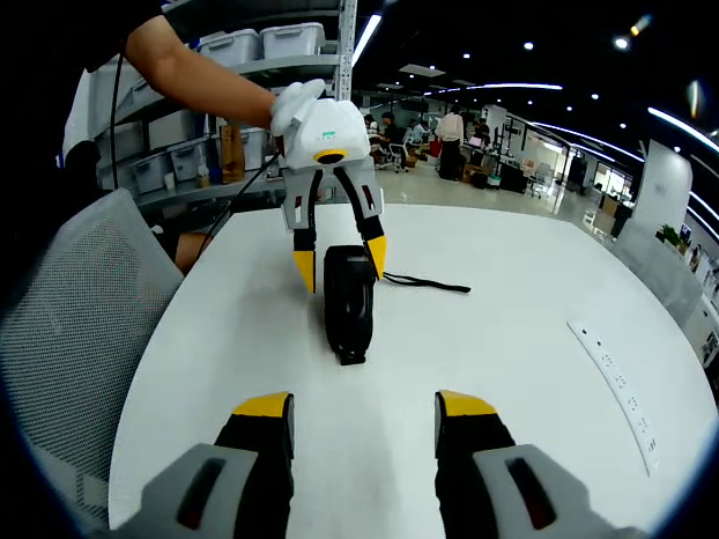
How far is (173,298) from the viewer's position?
0.941 feet

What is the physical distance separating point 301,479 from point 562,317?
400 mm

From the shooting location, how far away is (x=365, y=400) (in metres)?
0.195

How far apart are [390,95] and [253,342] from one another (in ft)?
21.296

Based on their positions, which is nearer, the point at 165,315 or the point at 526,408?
the point at 526,408

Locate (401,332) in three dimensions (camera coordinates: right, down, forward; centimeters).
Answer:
(4.7, 7.0, 26.5)

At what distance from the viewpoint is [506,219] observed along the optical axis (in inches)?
23.88

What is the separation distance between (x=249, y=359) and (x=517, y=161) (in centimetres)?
588.8

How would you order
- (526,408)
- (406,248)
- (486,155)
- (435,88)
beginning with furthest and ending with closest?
(435,88) → (486,155) → (406,248) → (526,408)

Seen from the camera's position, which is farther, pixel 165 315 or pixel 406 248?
pixel 406 248

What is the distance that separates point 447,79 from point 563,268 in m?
6.375

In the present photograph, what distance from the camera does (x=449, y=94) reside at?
15.525 ft

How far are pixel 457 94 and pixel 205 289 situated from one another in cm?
679.7

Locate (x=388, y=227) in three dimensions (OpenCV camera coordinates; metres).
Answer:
(0.060, -0.086, 0.491)

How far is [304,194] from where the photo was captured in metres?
0.239

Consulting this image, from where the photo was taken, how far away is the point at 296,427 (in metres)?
0.169

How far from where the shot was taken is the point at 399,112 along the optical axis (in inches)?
198.12

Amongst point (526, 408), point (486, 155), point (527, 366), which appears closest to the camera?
point (526, 408)

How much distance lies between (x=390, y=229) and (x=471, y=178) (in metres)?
4.605

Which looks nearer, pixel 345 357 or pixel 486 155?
pixel 345 357

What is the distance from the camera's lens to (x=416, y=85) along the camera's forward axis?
4722 millimetres

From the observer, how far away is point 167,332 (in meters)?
0.235

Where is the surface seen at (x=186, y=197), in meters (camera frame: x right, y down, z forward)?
(-0.823, -0.350, 0.918)
